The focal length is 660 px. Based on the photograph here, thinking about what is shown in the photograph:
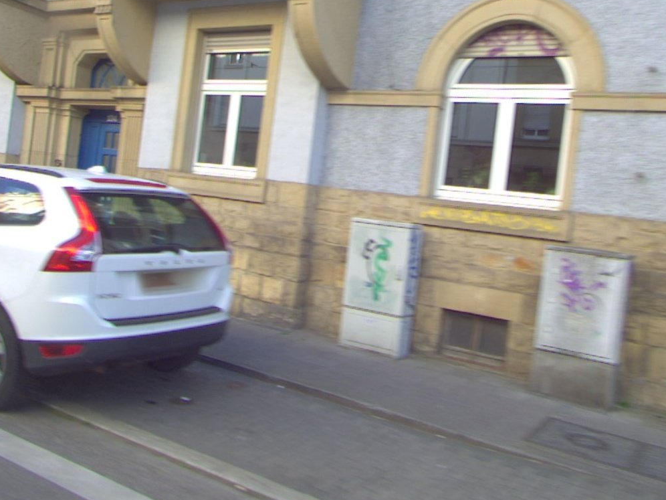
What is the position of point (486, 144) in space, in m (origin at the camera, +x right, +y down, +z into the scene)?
(2.91, -1.92, 12.35)

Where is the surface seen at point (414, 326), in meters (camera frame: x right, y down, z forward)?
(0.92, 0.82, 7.44)

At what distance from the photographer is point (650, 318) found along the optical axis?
6.15 m

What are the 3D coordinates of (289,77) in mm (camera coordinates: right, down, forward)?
(-539, -2078, 8251)

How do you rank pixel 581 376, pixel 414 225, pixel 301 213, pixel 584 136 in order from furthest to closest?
pixel 301 213 → pixel 414 225 → pixel 584 136 → pixel 581 376

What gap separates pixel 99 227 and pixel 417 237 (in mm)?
3718

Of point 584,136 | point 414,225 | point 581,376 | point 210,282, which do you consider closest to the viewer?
point 210,282

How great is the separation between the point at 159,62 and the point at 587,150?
6.11 m

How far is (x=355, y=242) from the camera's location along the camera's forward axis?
746 centimetres

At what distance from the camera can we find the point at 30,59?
11295mm

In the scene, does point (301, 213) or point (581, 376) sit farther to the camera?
point (301, 213)

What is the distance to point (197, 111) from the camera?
934 centimetres

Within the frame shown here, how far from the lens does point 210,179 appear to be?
348 inches

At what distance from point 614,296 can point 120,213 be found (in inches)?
171

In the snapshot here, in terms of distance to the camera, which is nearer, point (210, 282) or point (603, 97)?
point (210, 282)

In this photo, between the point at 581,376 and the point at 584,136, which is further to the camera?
the point at 584,136

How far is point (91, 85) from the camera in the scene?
1155cm

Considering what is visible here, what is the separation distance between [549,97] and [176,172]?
5.08 m

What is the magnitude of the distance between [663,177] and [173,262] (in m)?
4.55

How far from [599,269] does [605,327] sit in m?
0.52

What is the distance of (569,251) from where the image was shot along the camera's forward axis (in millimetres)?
6210

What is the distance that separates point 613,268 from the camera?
5.99 m

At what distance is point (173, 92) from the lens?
9.36 metres
